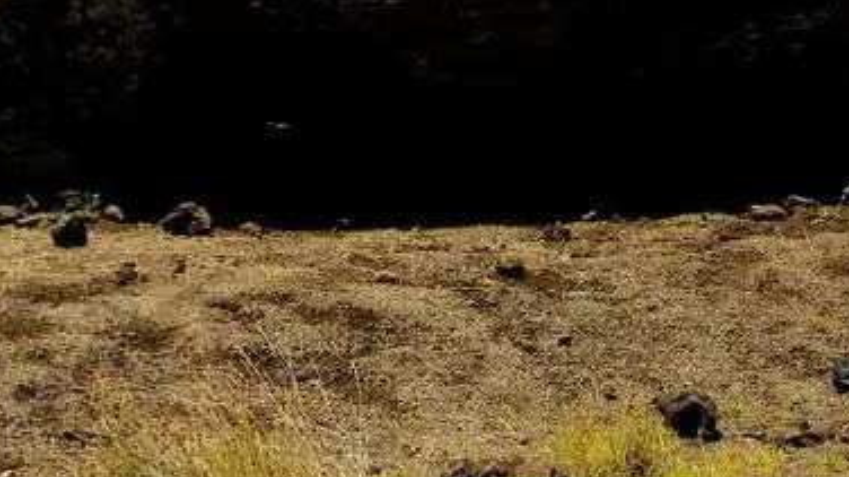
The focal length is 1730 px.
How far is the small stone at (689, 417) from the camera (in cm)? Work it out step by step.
Endpoints: (657, 412), (718, 412)
Physical size ≈ 20.1 cm
Size in pixels = 718 - 657 = 61 px
Depth = focal length × physical size / size in pixels = 1730 × 20.1 / 61 = 570.0 cm
